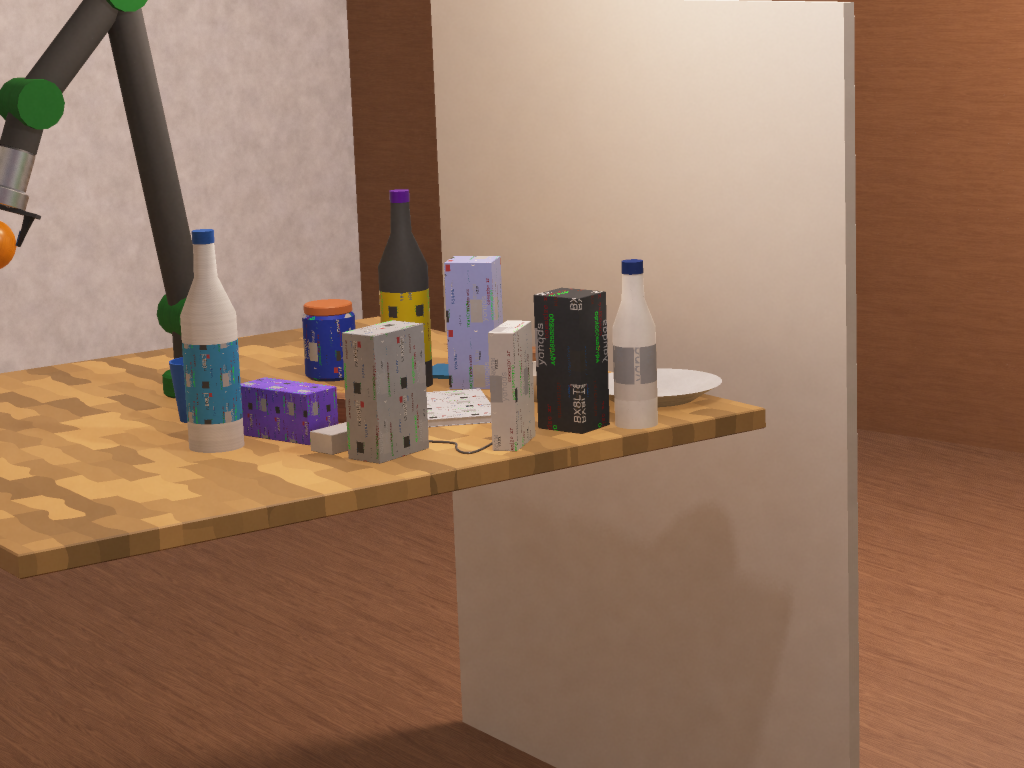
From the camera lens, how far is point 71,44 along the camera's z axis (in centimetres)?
329.9

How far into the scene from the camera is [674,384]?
134.20 inches

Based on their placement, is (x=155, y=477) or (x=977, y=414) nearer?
(x=155, y=477)

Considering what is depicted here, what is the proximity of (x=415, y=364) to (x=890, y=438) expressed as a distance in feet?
12.158

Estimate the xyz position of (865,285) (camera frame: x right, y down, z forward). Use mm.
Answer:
(1019, -284, 6579)

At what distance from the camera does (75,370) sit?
3.737 metres

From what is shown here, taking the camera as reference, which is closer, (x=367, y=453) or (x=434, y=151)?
(x=367, y=453)

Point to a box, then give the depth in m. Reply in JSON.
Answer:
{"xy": [571, 360], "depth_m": 3.132}

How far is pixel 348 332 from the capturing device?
3.015 meters

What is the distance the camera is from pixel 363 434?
3.026 meters

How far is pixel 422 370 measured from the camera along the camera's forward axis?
10.067 ft

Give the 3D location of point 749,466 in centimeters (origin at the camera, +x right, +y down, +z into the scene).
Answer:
(36.9, 12.8, 354.9)

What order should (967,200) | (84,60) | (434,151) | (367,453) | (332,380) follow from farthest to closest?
(434,151) → (967,200) → (332,380) → (84,60) → (367,453)

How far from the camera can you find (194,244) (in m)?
3.089

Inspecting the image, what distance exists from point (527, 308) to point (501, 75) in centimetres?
40.7

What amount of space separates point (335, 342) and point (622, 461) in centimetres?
57.0

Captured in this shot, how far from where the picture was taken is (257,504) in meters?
2.833

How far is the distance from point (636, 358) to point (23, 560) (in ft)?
3.018
